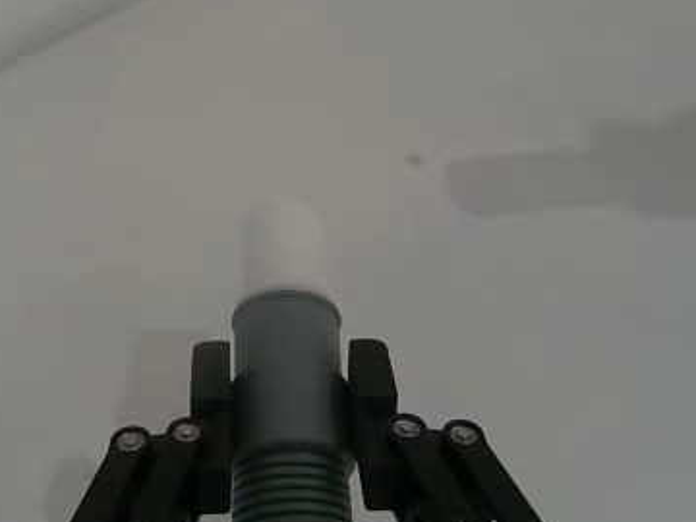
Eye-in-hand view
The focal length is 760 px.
- Is distance camera to the spot at (348, 416) smaller than 380 mm? Reply YES or NO.
= YES
- Is distance camera to the spot at (451, 499) smaller than 300 mm? Reply YES or NO.
= YES
- Is distance camera to the spot at (406, 478) smaller than 200 mm? Reply YES or NO.
= YES
- Is distance camera to the spot at (383, 424) smaller than 90 mm? Reply YES or NO.
= NO
- Is distance camera to the spot at (215, 377) smaller than 95 mm? Reply YES or NO.
= NO
